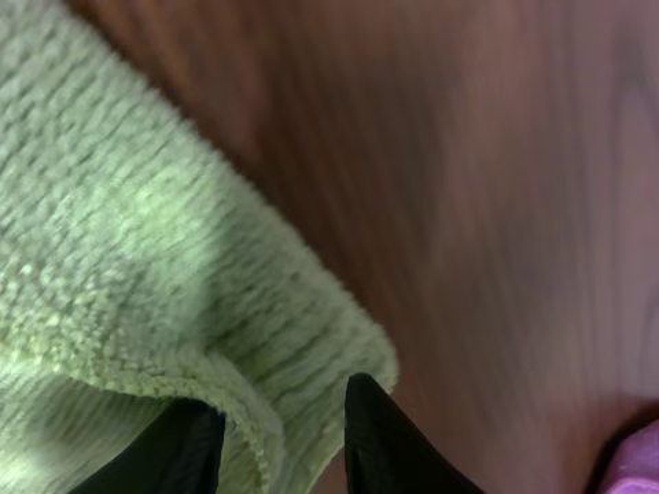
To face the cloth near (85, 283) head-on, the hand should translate 4 cm left and 3 cm up.
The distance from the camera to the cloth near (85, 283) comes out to 8 cm.
